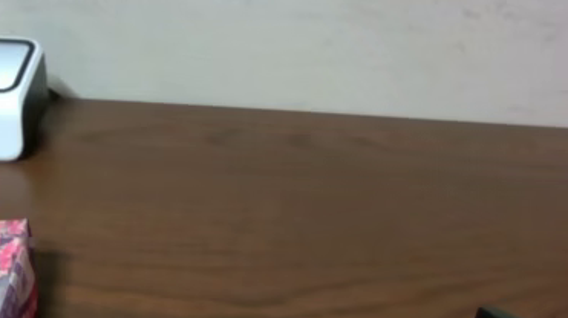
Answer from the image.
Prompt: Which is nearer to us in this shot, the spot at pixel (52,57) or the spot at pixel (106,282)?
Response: spot at pixel (106,282)

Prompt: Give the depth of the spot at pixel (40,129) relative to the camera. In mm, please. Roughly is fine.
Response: 500

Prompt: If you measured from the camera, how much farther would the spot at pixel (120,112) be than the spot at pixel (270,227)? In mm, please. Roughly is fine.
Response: 157

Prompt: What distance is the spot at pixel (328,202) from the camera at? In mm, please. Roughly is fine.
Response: 447

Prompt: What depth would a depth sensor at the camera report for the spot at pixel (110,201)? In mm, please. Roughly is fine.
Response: 406

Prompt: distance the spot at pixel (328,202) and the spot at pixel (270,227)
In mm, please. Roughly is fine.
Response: 68

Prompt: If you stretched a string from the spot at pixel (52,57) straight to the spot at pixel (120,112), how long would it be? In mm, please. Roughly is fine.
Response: 104

